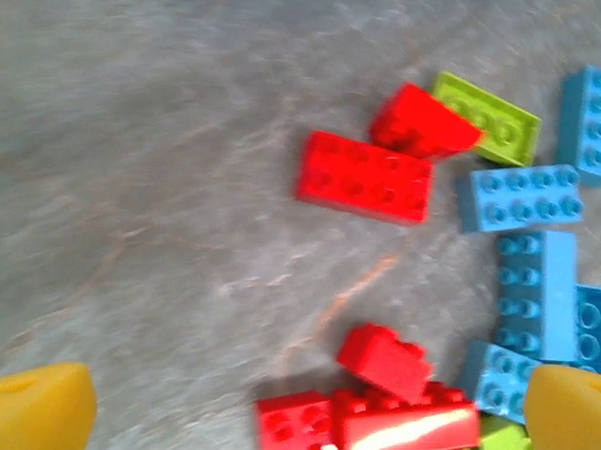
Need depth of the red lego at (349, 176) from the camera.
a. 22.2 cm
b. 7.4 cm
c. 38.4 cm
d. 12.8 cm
a
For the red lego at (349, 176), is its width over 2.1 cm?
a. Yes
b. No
a
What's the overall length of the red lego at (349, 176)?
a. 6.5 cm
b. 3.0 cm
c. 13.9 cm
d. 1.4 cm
a
